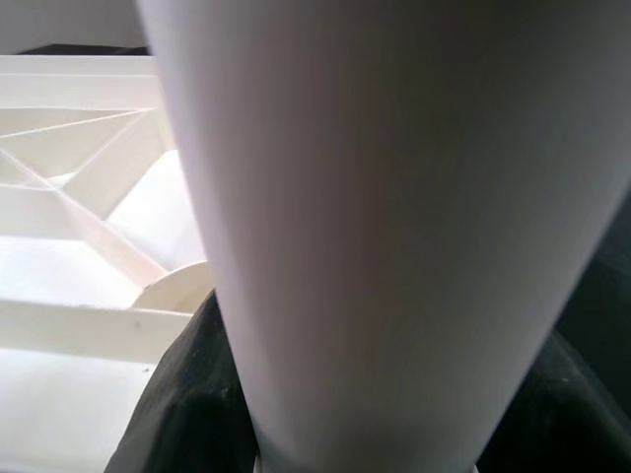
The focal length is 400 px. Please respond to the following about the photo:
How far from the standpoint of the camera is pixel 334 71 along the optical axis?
3.9 cm

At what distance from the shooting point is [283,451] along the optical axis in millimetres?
61

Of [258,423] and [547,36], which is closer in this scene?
[547,36]

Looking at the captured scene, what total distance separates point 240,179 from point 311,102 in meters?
0.013

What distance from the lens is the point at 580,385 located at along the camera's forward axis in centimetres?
5.8

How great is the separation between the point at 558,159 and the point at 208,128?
1.60 inches

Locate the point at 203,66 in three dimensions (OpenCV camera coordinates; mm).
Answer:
(-12, -18, 44)

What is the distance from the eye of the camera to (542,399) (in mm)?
59

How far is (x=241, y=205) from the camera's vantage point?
50 millimetres

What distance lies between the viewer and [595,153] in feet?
0.149

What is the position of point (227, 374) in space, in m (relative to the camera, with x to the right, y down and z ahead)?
(-0.013, 0.022, 0.060)

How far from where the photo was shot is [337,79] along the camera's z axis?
0.130ft

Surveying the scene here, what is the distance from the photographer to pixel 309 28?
38mm

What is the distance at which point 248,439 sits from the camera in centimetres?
6.1

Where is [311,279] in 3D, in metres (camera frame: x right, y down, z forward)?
(-0.001, 0.006, 0.052)

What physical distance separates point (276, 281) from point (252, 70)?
27 millimetres

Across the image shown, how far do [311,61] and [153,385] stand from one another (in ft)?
0.169

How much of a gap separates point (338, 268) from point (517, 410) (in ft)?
0.120
